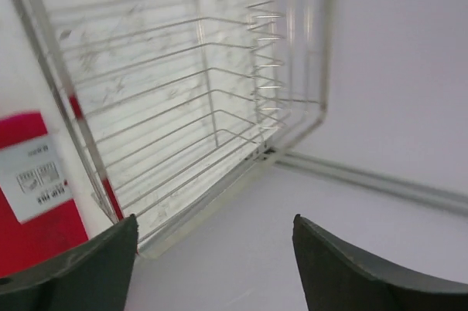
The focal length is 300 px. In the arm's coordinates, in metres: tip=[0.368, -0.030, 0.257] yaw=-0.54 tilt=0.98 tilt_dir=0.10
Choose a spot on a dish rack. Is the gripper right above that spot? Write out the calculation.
Dish rack: at (172, 90)
Spot straight below the gripper: (36, 158)
Error right in the picture ≈ 0.191 m
Error up in the picture ≈ 0.053 m
Picture right, in the arm's axes = (cos(yaw), sin(yaw)) = (cos(-0.54), sin(-0.54)) = (0.858, -0.514)
Picture up, in the arm's axes = (-sin(yaw), cos(yaw)) = (0.514, 0.858)
Move = error right × picture right + error up × picture up = 0.191 × (0.858, -0.514) + 0.053 × (0.514, 0.858) = (0.191, -0.053) m
New position = tip + move = (0.368, -0.030) + (0.191, -0.053) = (0.559, -0.083) m
Distance to move = √(0.191² + (-0.053)²) = 0.198 m
Lined up (within 0.02 m)? 0.198 ≥ 0.02, so no
